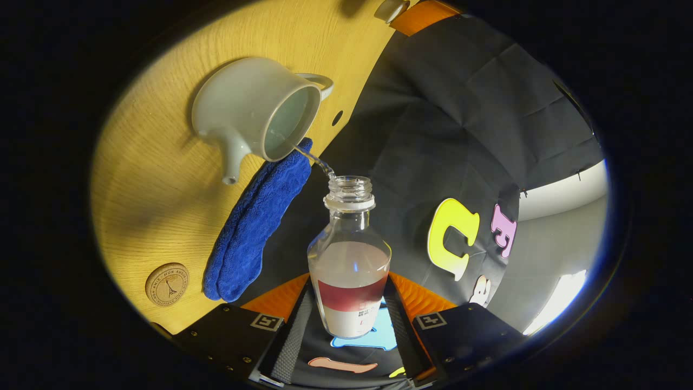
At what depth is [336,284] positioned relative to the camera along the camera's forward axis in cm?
9.4

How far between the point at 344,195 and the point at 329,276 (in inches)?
2.20

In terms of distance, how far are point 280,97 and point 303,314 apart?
0.459 ft

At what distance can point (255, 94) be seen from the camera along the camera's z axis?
6.2cm

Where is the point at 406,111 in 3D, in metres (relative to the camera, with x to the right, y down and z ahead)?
(0.266, -0.456, 0.665)

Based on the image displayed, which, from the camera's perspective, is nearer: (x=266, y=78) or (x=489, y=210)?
(x=266, y=78)

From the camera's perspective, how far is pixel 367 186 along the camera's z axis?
0.098 meters

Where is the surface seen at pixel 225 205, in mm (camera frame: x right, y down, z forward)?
(-143, 8, 165)

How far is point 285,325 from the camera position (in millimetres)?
63

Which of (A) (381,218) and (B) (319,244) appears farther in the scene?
(A) (381,218)

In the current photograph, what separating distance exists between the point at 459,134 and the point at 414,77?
0.427 m

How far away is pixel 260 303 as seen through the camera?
7.7 centimetres

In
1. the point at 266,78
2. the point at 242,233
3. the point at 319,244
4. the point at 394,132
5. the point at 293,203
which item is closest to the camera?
the point at 266,78

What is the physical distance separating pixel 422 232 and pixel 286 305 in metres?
0.549

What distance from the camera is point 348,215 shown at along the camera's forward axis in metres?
0.100

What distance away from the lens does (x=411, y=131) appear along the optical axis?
2.157 ft

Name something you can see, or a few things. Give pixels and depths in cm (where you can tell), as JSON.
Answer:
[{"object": "white teapot", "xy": [252, 111], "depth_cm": 6.3}, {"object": "tabletop", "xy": [146, 179]}]

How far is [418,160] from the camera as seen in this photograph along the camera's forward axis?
62.8 centimetres
